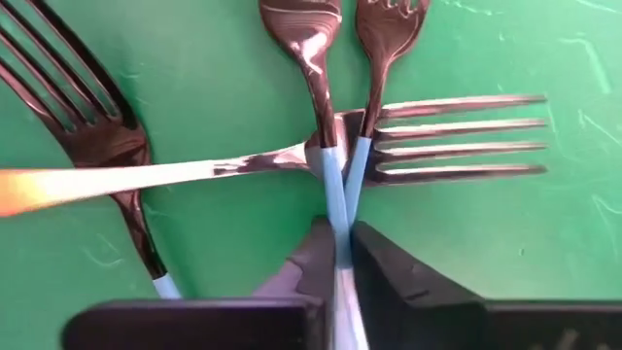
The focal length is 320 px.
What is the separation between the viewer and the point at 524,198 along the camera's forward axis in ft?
0.364

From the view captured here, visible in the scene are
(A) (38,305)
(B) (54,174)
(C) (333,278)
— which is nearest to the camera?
(C) (333,278)

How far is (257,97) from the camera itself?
4.18 inches

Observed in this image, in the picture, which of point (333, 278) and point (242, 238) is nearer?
point (333, 278)

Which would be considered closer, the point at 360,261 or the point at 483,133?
the point at 360,261

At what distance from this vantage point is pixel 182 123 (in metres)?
0.108

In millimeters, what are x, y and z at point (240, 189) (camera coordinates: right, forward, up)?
(-26, 111, -4)

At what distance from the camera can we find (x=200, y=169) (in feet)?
0.348

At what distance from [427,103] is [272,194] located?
6.2 cm

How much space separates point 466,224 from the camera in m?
0.113

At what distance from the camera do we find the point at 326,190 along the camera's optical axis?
10.2 cm

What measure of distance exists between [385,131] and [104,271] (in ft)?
0.378

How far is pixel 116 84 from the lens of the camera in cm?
10.5

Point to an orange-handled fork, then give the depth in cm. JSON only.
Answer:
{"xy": [457, 150], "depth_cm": 11.0}

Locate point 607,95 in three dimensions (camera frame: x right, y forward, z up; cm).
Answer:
(9.9, 10.5, 2.8)

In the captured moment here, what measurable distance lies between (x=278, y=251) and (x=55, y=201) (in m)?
0.072

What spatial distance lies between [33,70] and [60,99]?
1.2 centimetres

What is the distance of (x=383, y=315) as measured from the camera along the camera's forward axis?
6.8cm
